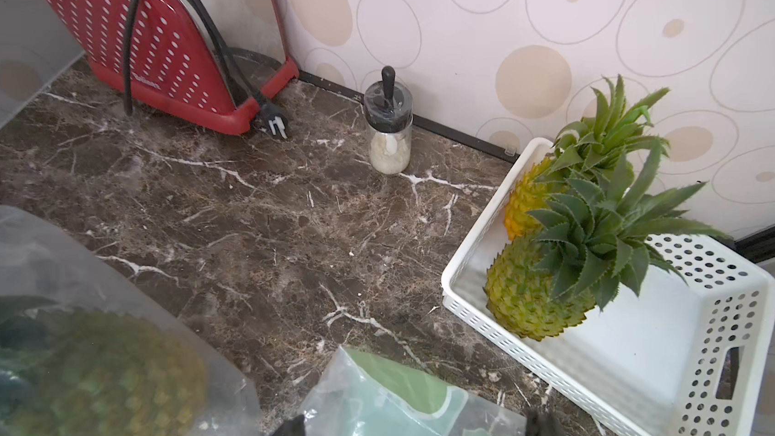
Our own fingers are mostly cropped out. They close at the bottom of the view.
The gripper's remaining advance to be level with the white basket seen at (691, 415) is 19.1 cm.
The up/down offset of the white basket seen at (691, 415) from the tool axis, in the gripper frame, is 23.0 cm down.
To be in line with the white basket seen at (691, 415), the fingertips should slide 32.6 cm to the right.
